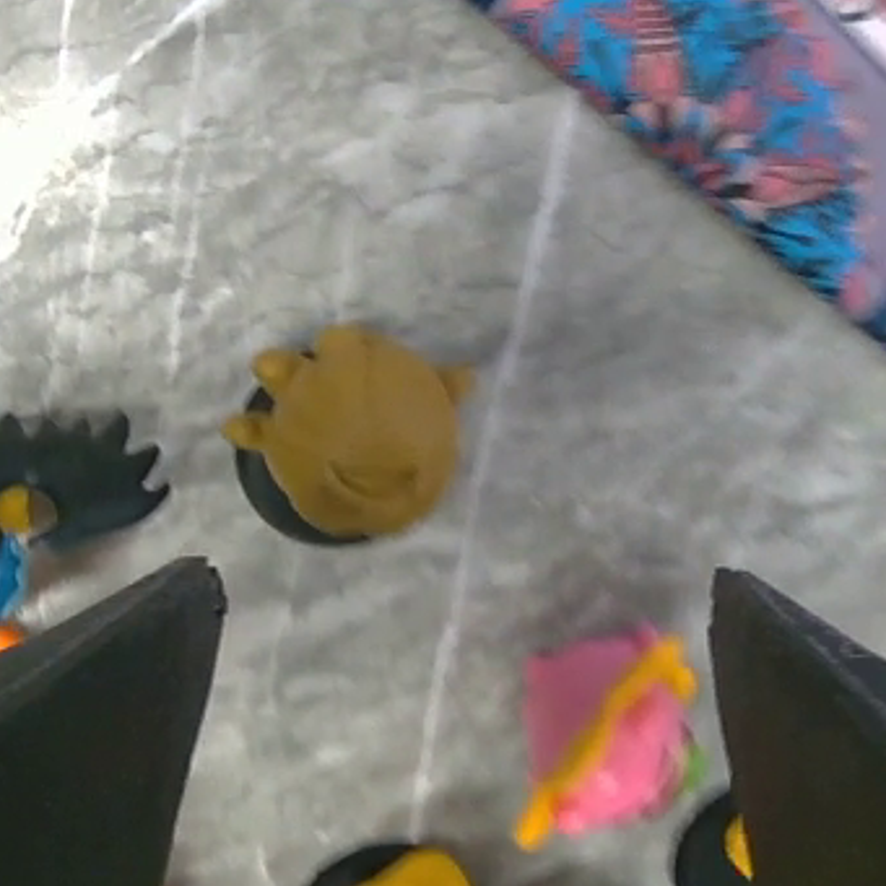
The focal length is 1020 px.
[request] is the mustard-yellow figurine at (346, 432) left of the jaws
1. Yes
2. No
[reply] 1.
[request] If the end effector travels 0.9 inches straight along where it's pointed, does it stop short of the mustard-yellow figurine at (346, 432)?
1. Yes
2. No
[reply] 1.
